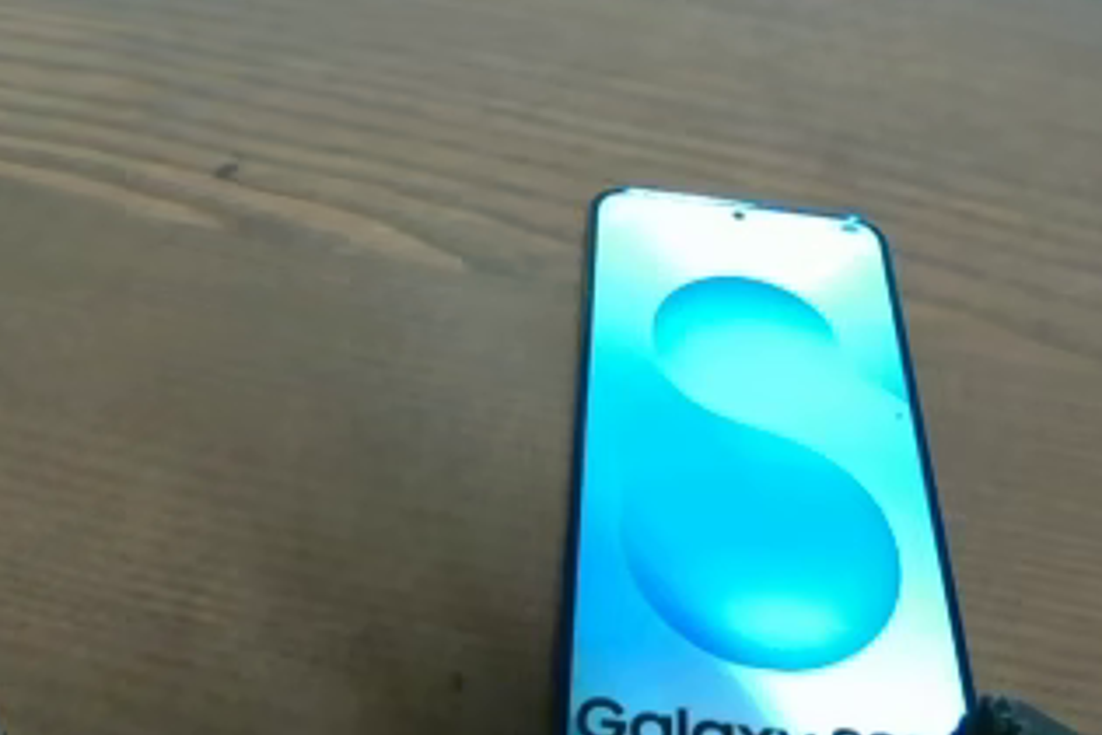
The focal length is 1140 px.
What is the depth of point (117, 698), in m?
0.20
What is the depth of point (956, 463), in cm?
25.0
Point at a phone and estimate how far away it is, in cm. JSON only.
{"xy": [760, 656], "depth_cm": 20.4}
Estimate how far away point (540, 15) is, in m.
0.36
